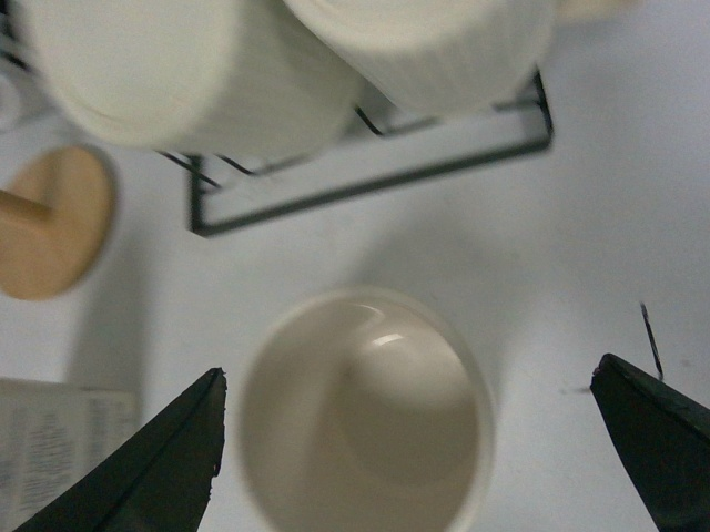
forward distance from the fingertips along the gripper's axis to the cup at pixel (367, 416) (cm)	8.6
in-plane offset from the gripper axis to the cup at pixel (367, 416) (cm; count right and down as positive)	-0.2, 11.1
